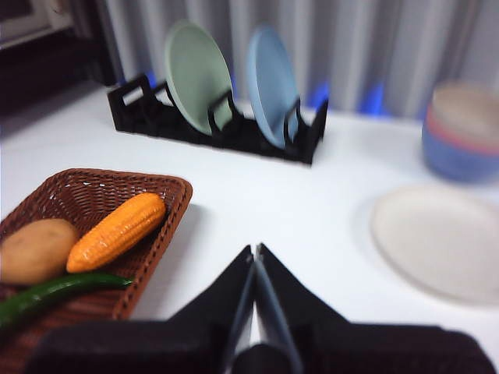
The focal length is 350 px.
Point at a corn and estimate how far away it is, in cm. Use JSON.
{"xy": [118, 230], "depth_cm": 37.9}
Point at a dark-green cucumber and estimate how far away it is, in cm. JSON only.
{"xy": [54, 291], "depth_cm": 33.8}
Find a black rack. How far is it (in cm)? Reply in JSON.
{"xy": [238, 135], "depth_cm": 64.1}
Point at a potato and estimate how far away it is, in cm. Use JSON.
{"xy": [35, 249], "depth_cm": 34.1}
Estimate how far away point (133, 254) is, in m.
0.41
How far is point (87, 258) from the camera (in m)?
0.35
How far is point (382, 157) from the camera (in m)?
0.62
